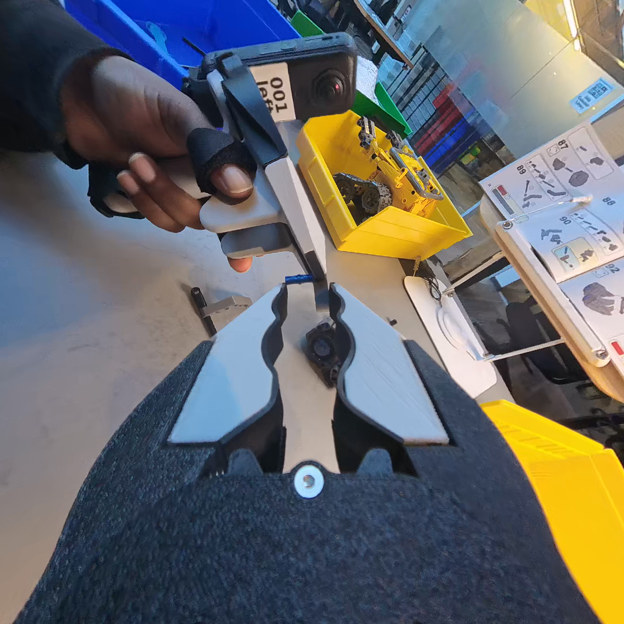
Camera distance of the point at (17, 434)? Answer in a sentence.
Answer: The camera is 13.7 cm from the point at (17, 434).
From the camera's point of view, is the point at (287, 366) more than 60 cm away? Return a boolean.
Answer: false
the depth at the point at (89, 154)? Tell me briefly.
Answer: Roughly 16.8 cm.
